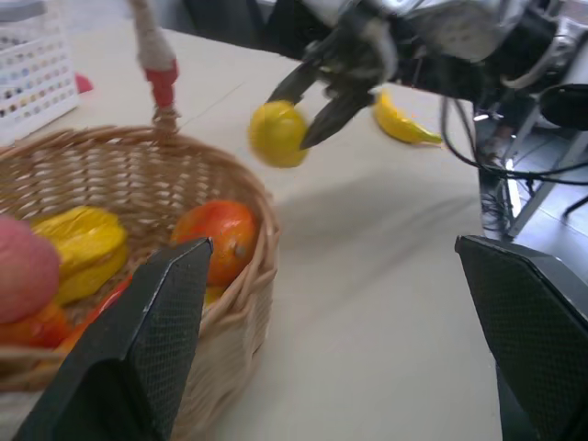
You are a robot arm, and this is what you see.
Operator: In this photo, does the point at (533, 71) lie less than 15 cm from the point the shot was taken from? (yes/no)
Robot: no
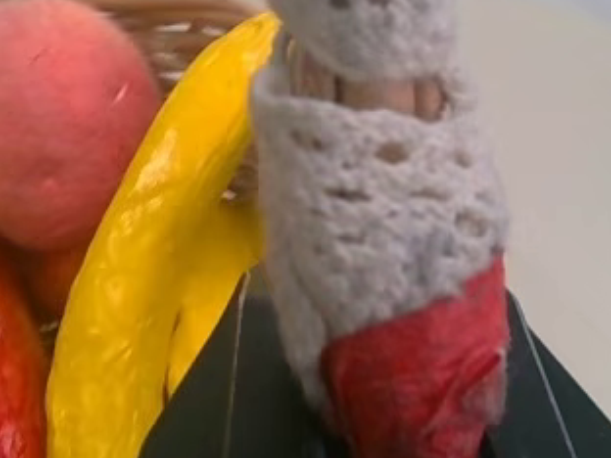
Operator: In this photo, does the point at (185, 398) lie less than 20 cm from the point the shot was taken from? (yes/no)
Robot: yes
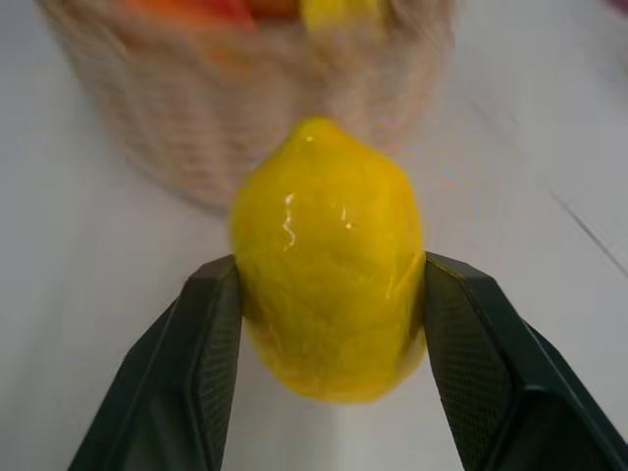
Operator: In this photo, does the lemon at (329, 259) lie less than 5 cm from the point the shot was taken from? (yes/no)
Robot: no
